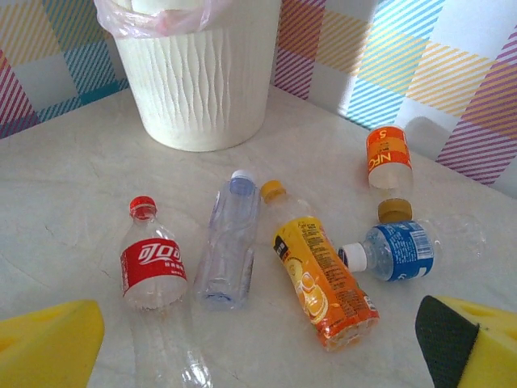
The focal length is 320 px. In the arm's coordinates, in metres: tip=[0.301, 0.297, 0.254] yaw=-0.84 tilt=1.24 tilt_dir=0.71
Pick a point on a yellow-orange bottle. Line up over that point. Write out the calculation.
Yellow-orange bottle: at (324, 278)
Where the gripper would land: below the image
Error right in the image ~ 0.072 m
Error up in the image ~ 0.117 m
Image right, in the arm's axes = (cos(yaw), sin(yaw)) = (cos(-0.84), sin(-0.84)) = (0.667, -0.745)
Image up, in the arm's axes = (-sin(yaw), cos(yaw)) = (0.745, 0.667)
Move = error right * image right + error up * image up = 0.072 * (0.667, -0.745) + 0.117 * (0.745, 0.667) = (0.135, 0.024) m
Goal = tip + move = (0.301, 0.297) + (0.135, 0.024) = (0.436, 0.321) m
Length of the move = sqrt(0.135**2 + 0.024**2) = 0.137 m
Already lined up (within 0.02 m)? 0.137 >= 0.02, so no
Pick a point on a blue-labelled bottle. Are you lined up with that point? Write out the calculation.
Blue-labelled bottle: at (396, 251)
Where the gripper would land: below the image
Error right in the image ~ 0.153 m
Error up in the image ~ 0.150 m
Image right, in the arm's axes = (cos(yaw), sin(yaw)) = (cos(-0.84), sin(-0.84)) = (0.667, -0.745)
Image up, in the arm's axes = (-sin(yaw), cos(yaw)) = (0.745, 0.667)
Move = error right * image right + error up * image up = 0.153 * (0.667, -0.745) + 0.150 * (0.745, 0.667) = (0.214, -0.014) m
Goal = tip + move = (0.301, 0.297) + (0.214, -0.014) = (0.515, 0.283) m
Length of the move = sqrt(0.214**2 + (-0.014)**2) = 0.214 m
Lined up (within 0.02 m)? 0.214 >= 0.02, so no
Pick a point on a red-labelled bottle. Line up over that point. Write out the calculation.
Red-labelled bottle: at (153, 263)
Where the gripper would land: below the image
Error right in the image ~ -0.091 m
Error up in the image ~ 0.128 m
Image right, in the arm's axes = (cos(yaw), sin(yaw)) = (cos(-0.84), sin(-0.84)) = (0.667, -0.745)
Image up, in the arm's axes = (-sin(yaw), cos(yaw)) = (0.745, 0.667)
Move = error right * image right + error up * image up = -0.091 * (0.667, -0.745) + 0.128 * (0.745, 0.667) = (0.035, 0.153) m
Goal = tip + move = (0.301, 0.297) + (0.035, 0.153) = (0.336, 0.450) m
Length of the move = sqrt(0.035**2 + 0.153**2) = 0.157 m
Already lined up (within 0.02 m)? 0.157 >= 0.02, so no
